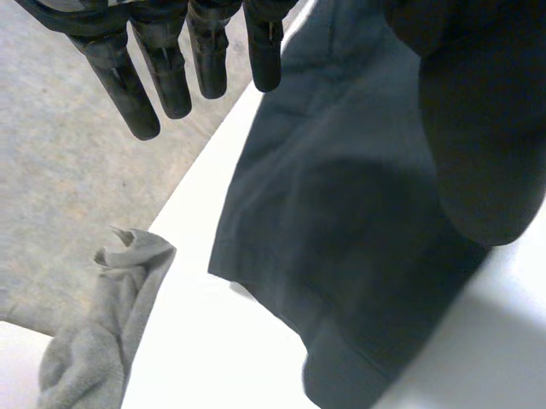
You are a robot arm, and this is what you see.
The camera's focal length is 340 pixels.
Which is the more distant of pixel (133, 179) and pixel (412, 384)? Pixel (133, 179), it's more distant.
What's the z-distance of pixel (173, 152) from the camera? 30.6 inches or so.
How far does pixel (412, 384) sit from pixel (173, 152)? Somewhere around 27.9 inches.
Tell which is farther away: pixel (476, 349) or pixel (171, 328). I think pixel (171, 328).
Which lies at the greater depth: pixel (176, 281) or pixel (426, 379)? Farther: pixel (176, 281)
